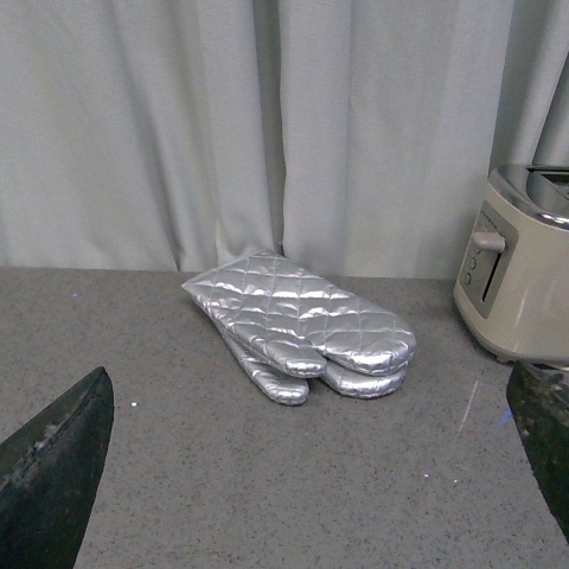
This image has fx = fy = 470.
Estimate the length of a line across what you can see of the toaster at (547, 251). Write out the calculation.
Physical size: about 23.5 cm
Endpoints: (547, 167), (547, 364)
Apparent size = 364 - 167 = 197 px
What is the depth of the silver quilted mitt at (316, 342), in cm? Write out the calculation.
Physical size: about 28.0 cm
Endpoints: (193, 278), (398, 385)
Apparent size = sqrt((398 - 193)^2 + (385 - 278)^2) = 231 px
Distance = focal length * physical size / apparent size = 470 * 28.0 / 231 = 57.0 cm
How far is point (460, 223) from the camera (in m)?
0.639
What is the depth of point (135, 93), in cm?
56.5
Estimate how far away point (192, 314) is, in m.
0.605
